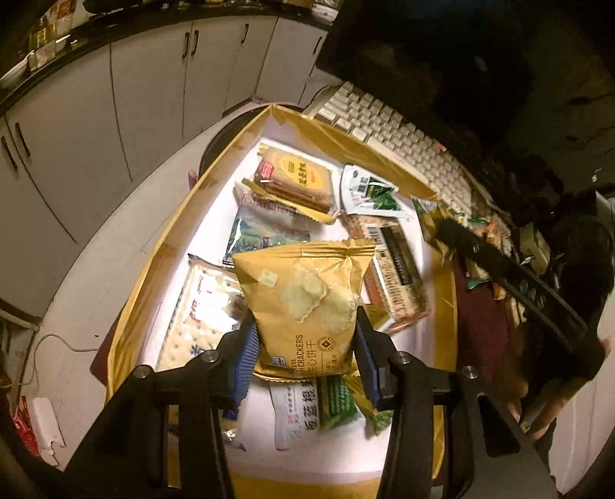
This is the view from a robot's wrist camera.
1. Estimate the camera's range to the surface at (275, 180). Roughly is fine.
179 millimetres.
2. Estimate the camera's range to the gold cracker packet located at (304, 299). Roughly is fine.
108 millimetres.
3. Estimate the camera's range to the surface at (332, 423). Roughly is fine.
131 millimetres.
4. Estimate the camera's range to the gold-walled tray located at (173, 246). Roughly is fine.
143 millimetres.
